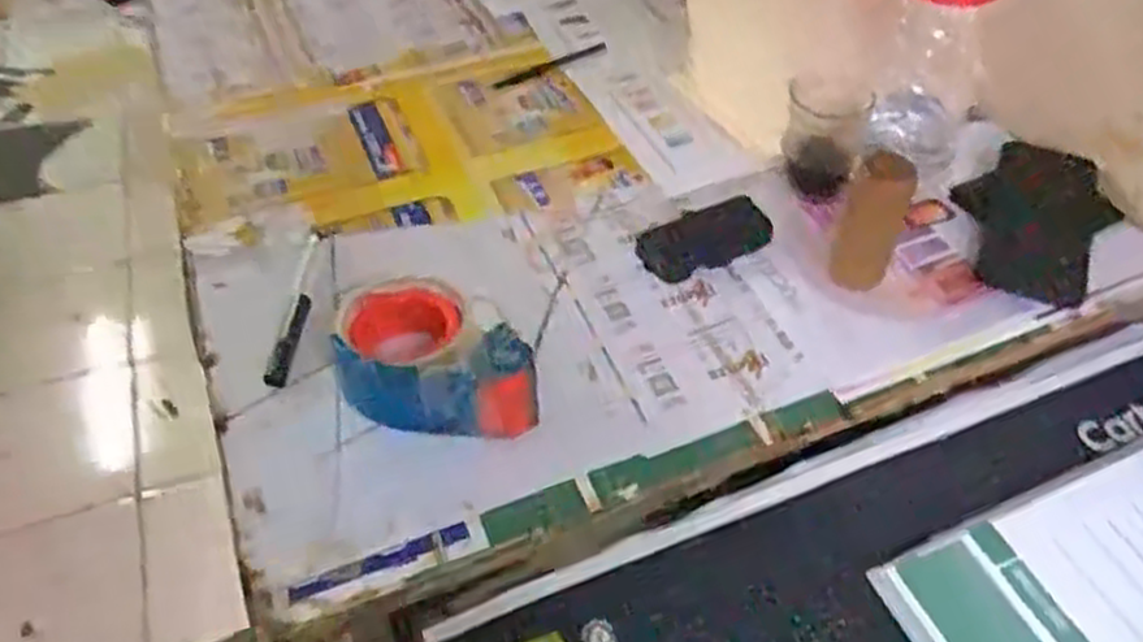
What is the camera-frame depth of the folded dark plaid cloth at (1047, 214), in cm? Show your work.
Opposite edges: (962, 211), (1121, 211)
Physical size across the view: about 13.3 cm
Apparent size = 1121 - 962 = 159 px
Focal length: about 920 px
Depth = focal length * physical size / apparent size = 920 * 13.3 / 159 = 77.0 cm
